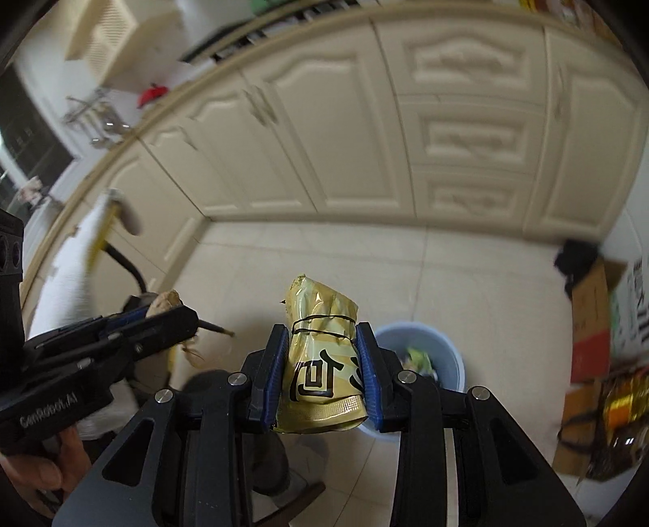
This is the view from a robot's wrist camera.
Prompt: What's the z-distance of the surface at (361,258) from the camera?
Response: 36.6 in

Prompt: Is the surface at (238,245) nearer to the point the photo was taken from than the surface at (303,144)?
Response: no

Prompt: What's the distance to the surface at (442,228) from the camera position?
Response: 33.3 in

Prompt: Hey, which is nearer the camera, the surface at (285,380) or the surface at (506,260)?
Response: the surface at (285,380)

Prompt: i need the depth for the surface at (174,233)
Response: 48.4 in

